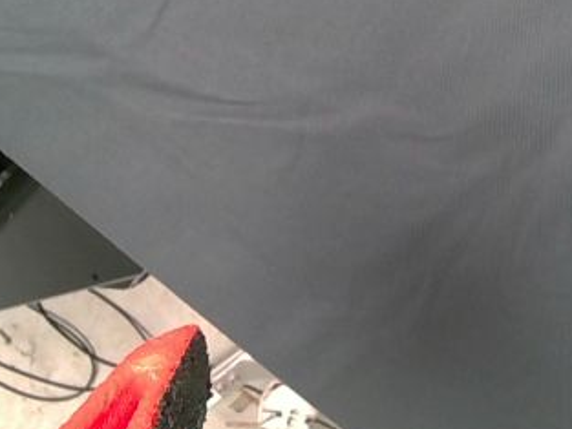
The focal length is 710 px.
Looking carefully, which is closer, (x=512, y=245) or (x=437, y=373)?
(x=512, y=245)

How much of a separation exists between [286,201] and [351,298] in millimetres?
54

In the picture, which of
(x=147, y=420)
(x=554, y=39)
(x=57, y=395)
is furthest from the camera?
(x=57, y=395)

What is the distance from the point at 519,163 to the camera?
0.288 m

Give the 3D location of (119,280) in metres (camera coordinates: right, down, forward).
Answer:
(-0.222, 0.088, 1.005)

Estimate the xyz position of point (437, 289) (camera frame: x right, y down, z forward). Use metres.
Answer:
(0.068, 0.034, 0.313)

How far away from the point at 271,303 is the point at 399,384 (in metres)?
0.072

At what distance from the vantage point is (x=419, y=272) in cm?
31.1

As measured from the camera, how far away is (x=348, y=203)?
30.2 cm

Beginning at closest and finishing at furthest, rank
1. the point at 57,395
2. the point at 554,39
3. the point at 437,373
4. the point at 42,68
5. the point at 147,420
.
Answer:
the point at 147,420, the point at 554,39, the point at 42,68, the point at 437,373, the point at 57,395

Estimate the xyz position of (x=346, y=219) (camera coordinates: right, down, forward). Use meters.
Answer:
(0.027, 0.002, 0.305)

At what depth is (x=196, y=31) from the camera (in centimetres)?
28.0

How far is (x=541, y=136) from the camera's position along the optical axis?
0.928ft

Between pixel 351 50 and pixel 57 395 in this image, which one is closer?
pixel 351 50

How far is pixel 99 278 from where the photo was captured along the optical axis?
99.0cm

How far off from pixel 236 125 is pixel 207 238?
53 mm

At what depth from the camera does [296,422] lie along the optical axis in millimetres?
1383

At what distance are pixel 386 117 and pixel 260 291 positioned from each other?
0.096 metres

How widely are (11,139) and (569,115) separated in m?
0.230

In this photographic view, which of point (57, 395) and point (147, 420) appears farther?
point (57, 395)

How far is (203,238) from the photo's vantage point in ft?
1.029

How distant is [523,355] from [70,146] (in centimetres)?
22.1

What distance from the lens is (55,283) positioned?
1.003 meters
